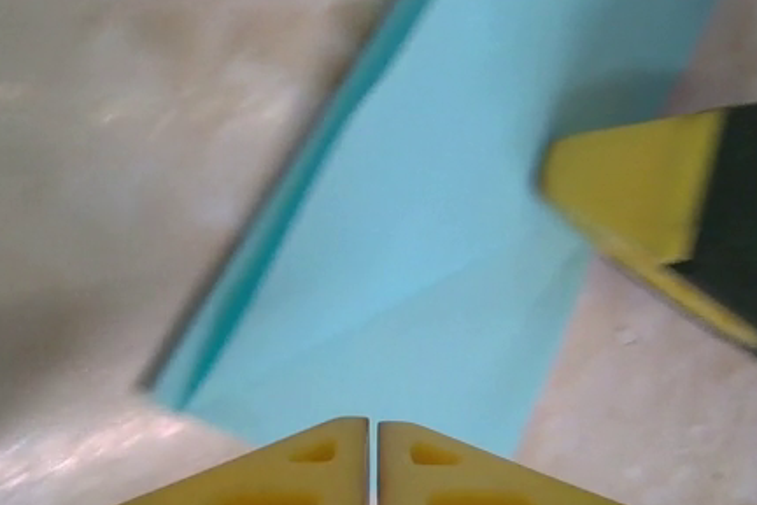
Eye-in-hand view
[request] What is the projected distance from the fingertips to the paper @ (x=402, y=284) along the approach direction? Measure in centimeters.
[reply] 5.4 centimeters.
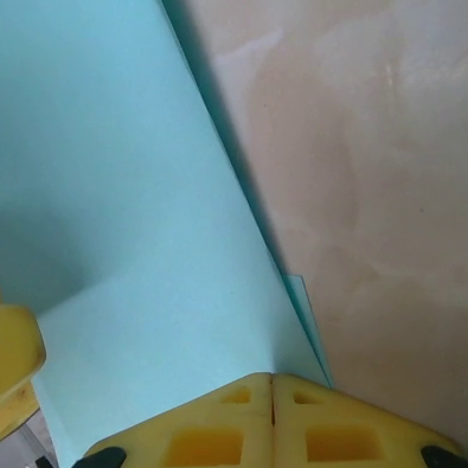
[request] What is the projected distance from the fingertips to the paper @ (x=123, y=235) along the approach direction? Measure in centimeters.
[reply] 2.1 centimeters.
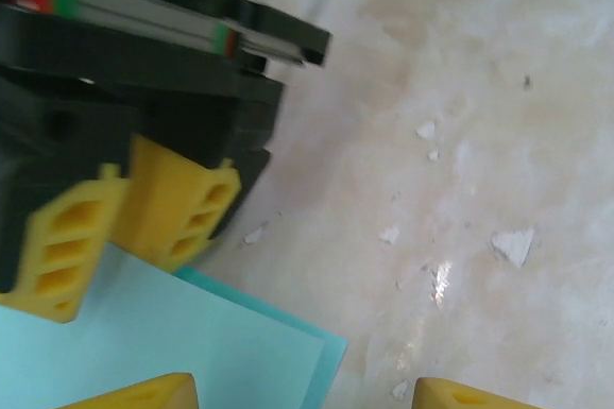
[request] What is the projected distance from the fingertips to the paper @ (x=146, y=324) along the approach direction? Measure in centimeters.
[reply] 4.0 centimeters.
